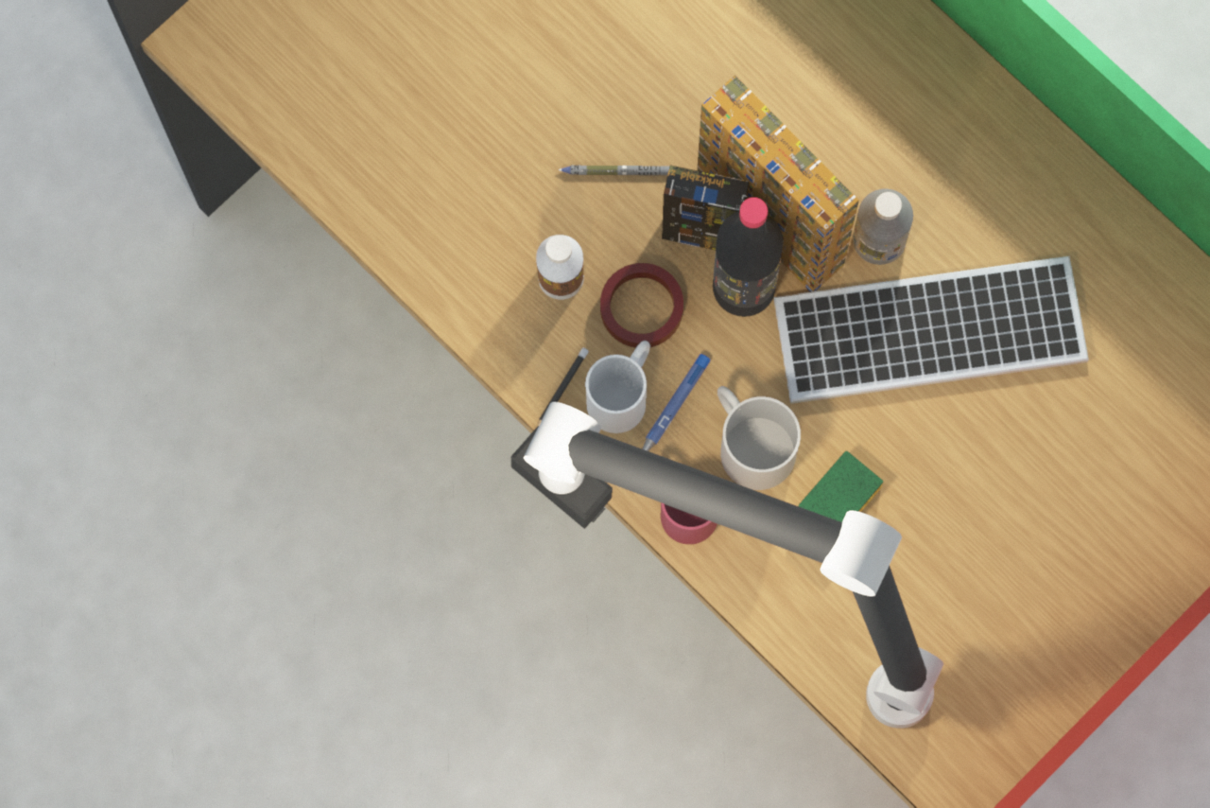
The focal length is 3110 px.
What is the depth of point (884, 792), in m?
4.269
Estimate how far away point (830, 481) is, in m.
3.638
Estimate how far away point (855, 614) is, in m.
3.634
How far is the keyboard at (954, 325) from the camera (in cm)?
370.1
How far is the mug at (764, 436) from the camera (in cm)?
370.8
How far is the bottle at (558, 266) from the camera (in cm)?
358.3
